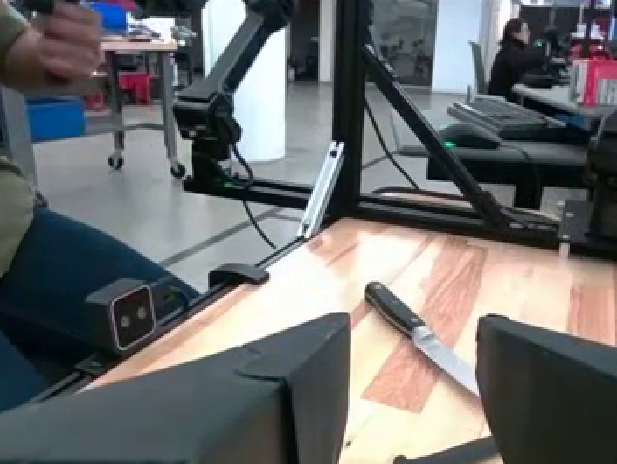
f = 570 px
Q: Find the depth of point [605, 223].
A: 0.683 m
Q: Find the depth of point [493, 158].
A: 0.990 m
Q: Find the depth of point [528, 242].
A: 0.726 m
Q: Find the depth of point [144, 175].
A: 3.919 m
